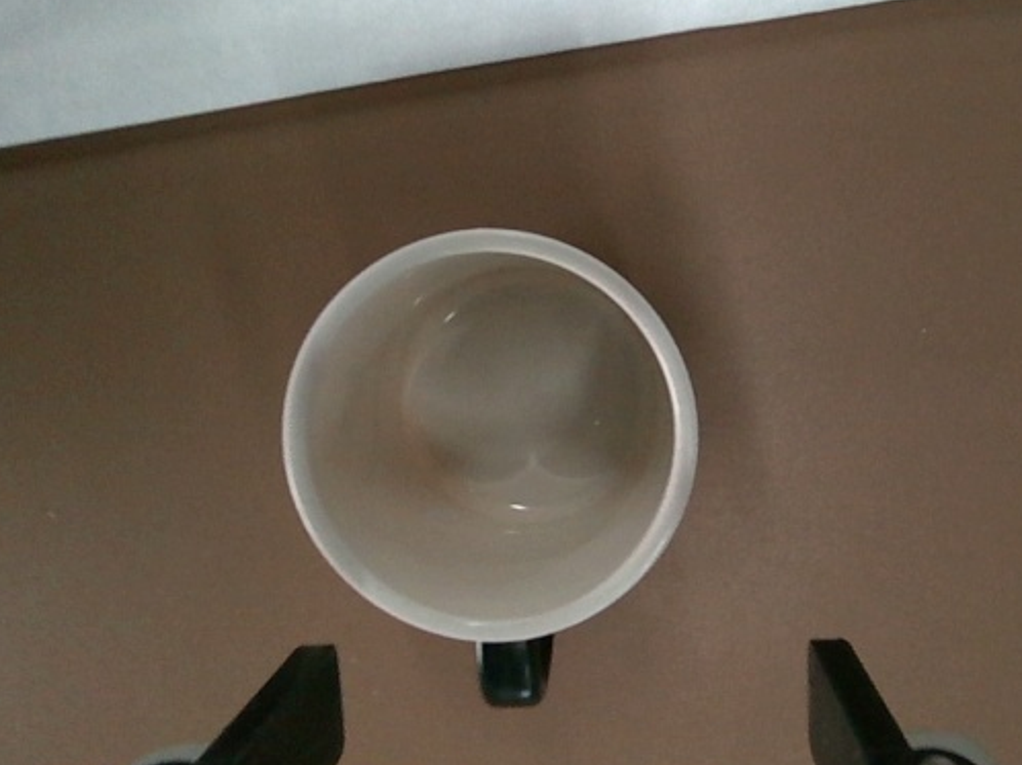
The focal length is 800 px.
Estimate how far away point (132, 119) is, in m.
0.254
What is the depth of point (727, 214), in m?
0.263
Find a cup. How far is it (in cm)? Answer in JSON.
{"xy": [489, 417], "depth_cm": 26.7}
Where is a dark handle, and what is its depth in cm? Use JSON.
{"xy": [512, 667], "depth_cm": 20.9}
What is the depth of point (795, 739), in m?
0.277
